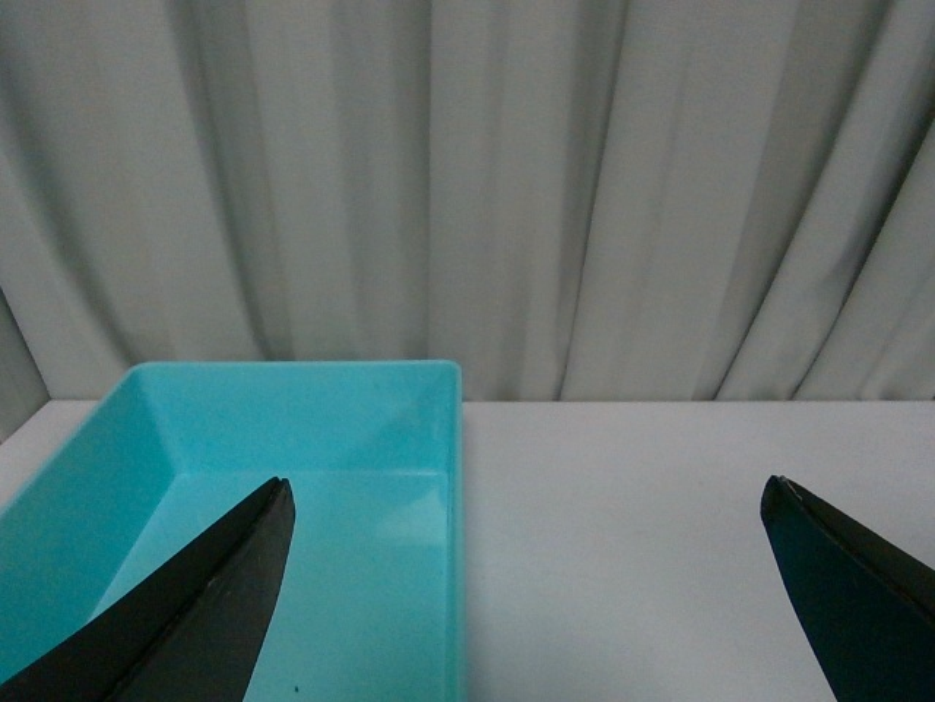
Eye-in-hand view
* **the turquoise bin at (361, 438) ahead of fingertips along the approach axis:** 289 millimetres
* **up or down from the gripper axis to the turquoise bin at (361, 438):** down
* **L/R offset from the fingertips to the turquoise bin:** 91 millimetres left
